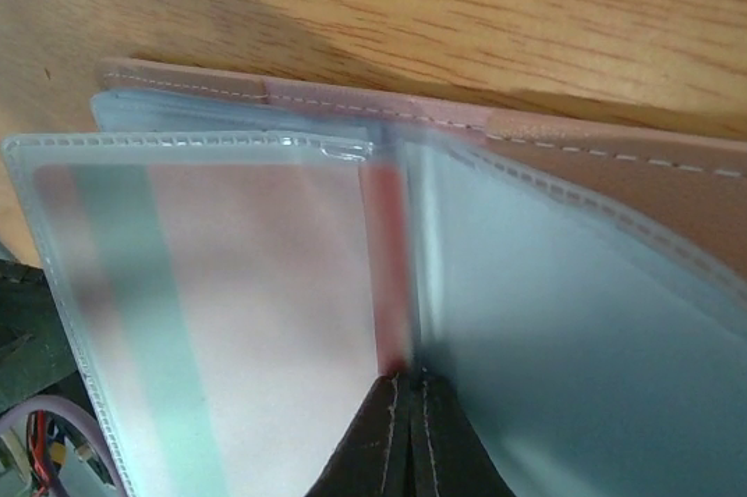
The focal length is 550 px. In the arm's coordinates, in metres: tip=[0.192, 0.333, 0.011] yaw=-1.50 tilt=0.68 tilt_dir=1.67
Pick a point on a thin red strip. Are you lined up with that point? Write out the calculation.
Thin red strip: pixel (392, 255)
Spot straight below the gripper: (411, 403)
Gap right in the picture ≈ -0.005 m
Gap up in the picture ≈ 0.027 m
Picture right, in the arm's axes = (cos(yaw), sin(yaw)) = (cos(-1.50), sin(-1.50)) = (0.071, -0.997)
Picture up, in the arm's axes = (-sin(yaw), cos(yaw)) = (0.997, 0.071)
Move = gap right × picture right + gap up × picture up = -0.005 × (0.071, -0.997) + 0.027 × (0.997, 0.071) = (0.027, 0.007) m
Goal = tip + move = (0.192, 0.333) + (0.027, 0.007) = (0.219, 0.340) m
Distance to move = √(0.027² + 0.007²) = 0.028 m
Lined up (within 0.02 m)? 0.028 ≥ 0.02, so no
